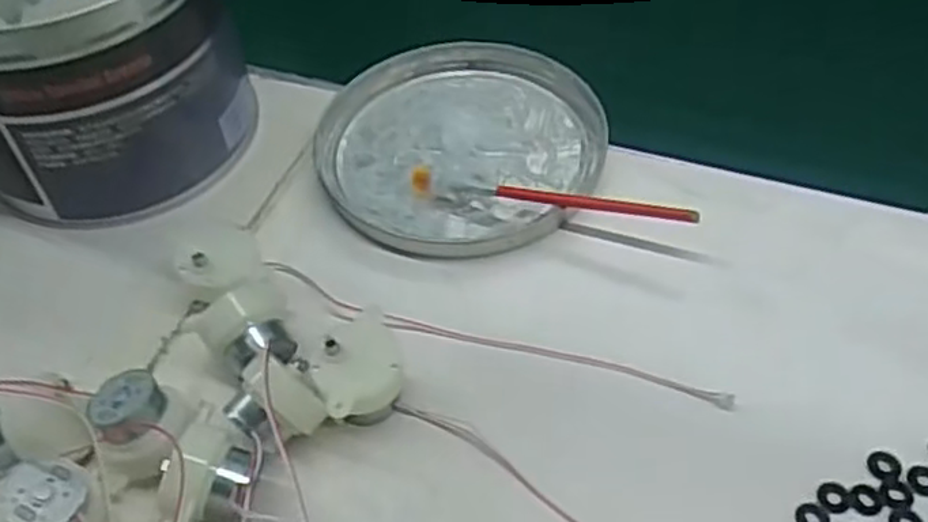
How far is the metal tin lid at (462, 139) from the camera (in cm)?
40.6
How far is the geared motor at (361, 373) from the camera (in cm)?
31.0
